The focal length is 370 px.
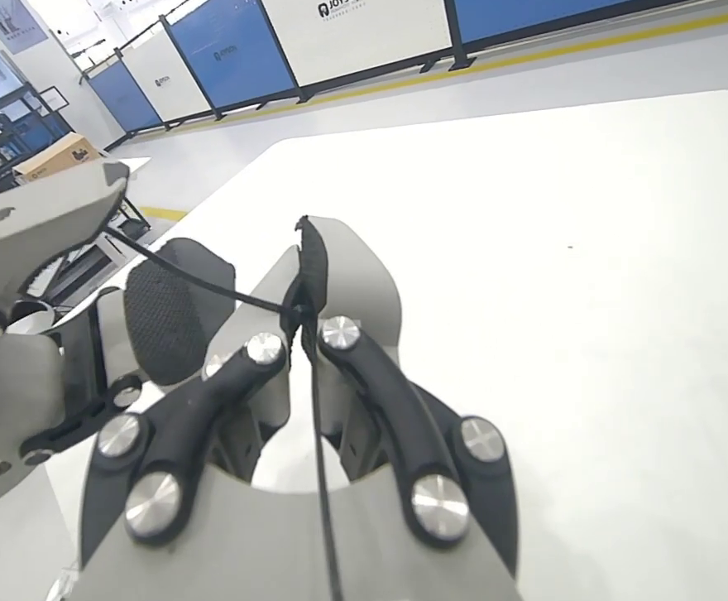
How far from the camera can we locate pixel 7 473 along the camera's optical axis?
4.57 inches

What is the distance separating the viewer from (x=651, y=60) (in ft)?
4.61

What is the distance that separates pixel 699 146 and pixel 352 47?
7.818 ft

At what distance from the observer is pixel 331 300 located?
3.77 inches

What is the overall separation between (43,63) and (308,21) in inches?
105.52

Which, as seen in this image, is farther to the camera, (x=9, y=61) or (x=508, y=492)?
(x=9, y=61)

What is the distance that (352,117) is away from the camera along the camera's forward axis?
6.779ft

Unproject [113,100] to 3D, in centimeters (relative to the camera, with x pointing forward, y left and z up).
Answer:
(337.6, 266.1, 211.9)

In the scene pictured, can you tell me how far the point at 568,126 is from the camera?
1.235 ft

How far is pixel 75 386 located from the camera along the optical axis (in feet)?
0.36

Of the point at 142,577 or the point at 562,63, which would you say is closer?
the point at 142,577

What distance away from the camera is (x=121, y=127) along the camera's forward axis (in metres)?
3.59

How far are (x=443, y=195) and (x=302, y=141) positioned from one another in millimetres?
328

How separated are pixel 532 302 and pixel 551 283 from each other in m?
0.02

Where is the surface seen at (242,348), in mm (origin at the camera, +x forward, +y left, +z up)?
(83, 27, -10)

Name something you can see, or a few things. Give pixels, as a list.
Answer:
- thin black plastic zip tie (324,496)

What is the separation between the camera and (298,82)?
250.0cm

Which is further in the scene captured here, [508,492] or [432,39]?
[432,39]
